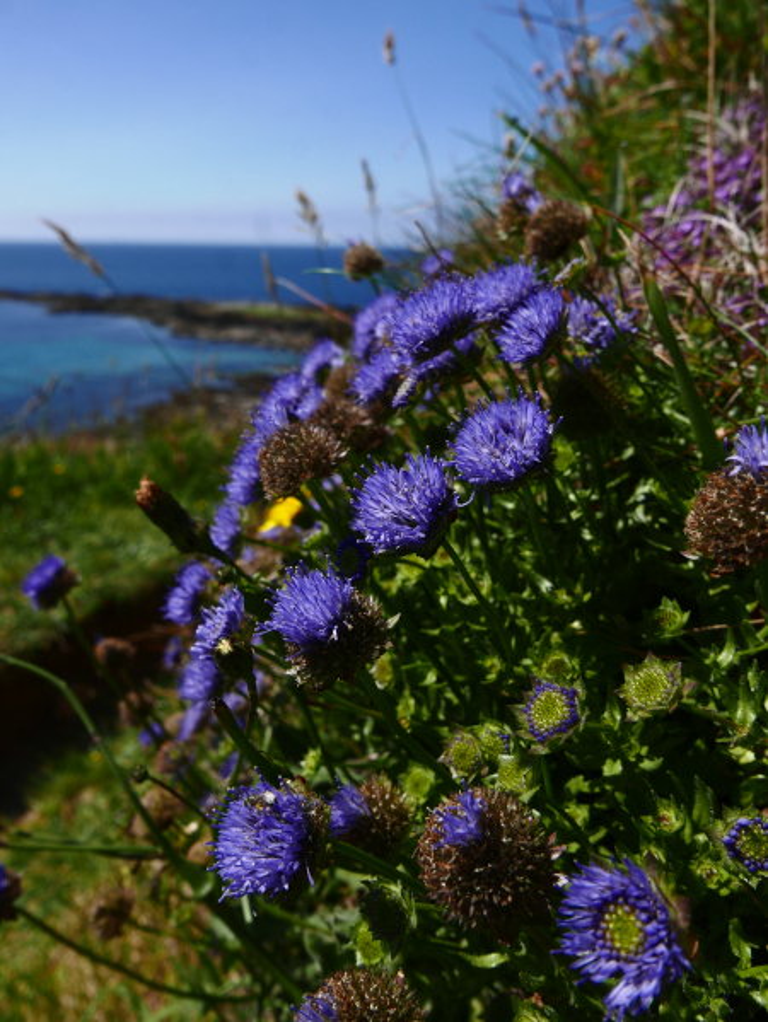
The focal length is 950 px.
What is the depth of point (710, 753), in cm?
22.8
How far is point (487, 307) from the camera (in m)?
0.243
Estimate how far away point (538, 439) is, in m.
0.201
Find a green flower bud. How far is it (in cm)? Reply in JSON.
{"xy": [652, 686], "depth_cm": 19.5}
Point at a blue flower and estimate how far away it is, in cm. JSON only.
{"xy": [326, 627], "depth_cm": 19.2}
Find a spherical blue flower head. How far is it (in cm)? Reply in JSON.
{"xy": [620, 935], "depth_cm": 16.1}
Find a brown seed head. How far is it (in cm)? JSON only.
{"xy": [490, 869], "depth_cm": 18.1}
